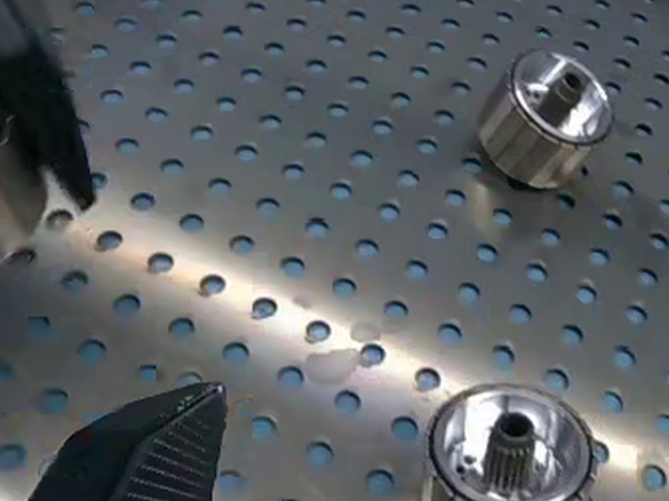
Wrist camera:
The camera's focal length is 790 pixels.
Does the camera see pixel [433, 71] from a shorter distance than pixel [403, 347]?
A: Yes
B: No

B

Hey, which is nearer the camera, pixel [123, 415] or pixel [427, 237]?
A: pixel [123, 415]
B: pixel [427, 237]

A

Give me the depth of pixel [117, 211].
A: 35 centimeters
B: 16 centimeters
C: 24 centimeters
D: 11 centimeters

C

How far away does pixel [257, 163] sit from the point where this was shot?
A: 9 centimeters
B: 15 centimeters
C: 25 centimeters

C

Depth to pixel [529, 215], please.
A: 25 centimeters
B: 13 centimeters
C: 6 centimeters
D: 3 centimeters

A

